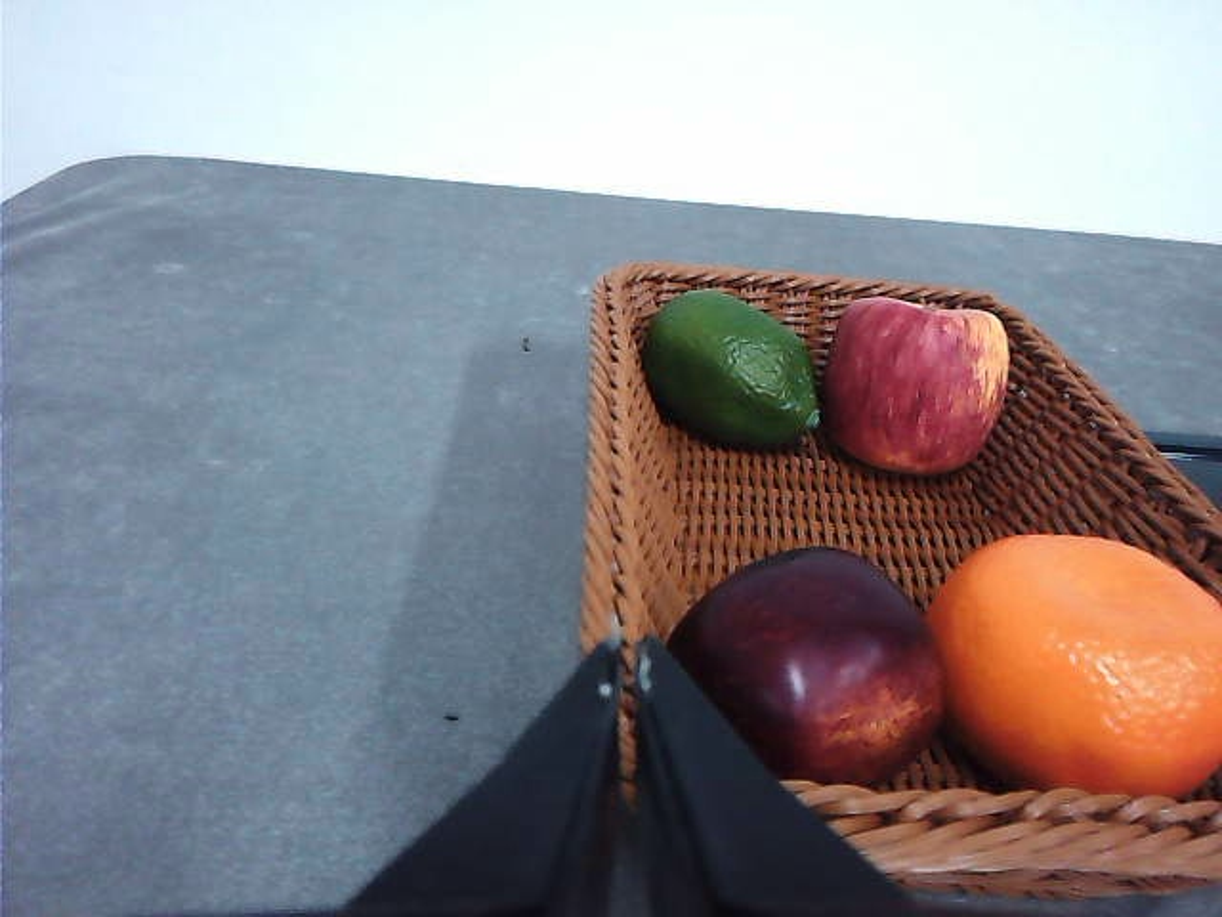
Estimate the apple @ x=913, y=377's real width, not how big it looks in the image. Tell me briefly.
Answer:
Around 0.068 metres, I'd say.
Between the apple @ x=913, y=377 and the basket @ x=680, y=511, how far is it? Tell me briefly.
Answer:
approx 0.102 metres
At what distance from the camera does the apple @ x=913, y=377 appear? Tell me briefly.
Answer:
0.330 metres or so.
Along its longest axis, how long is the green avocado @ x=728, y=371? Tell me briefly.
Answer:
Best guess, 0.081 metres.
